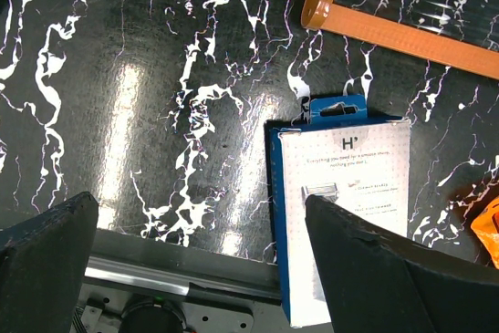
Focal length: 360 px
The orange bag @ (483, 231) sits 34.0 centimetres from the gripper's fingertips.
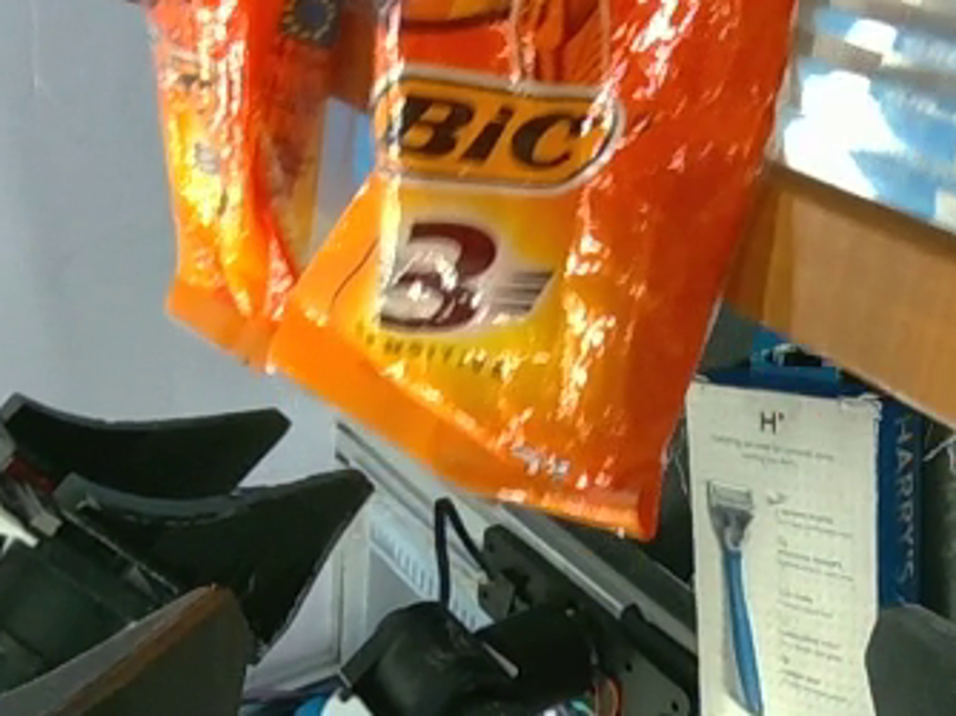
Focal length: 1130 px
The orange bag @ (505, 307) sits 4.3 centimetres from the gripper's fingertips.
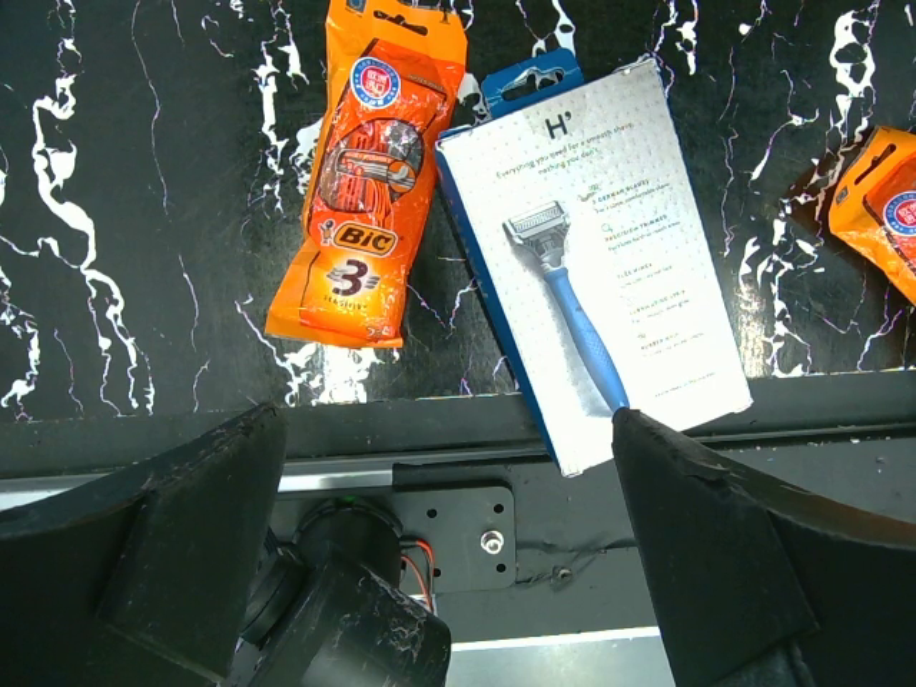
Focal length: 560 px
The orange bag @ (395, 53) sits 21.2 centimetres from the gripper's fingertips.
